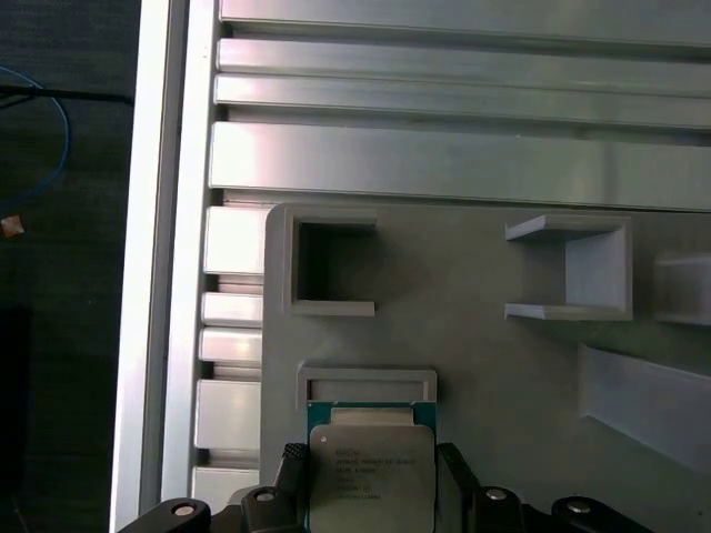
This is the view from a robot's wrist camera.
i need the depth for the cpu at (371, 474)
around 13.8 cm
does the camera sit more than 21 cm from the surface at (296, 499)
no
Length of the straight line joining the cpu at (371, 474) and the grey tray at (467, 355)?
around 7.7 cm
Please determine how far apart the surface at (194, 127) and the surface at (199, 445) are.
around 14.7 cm
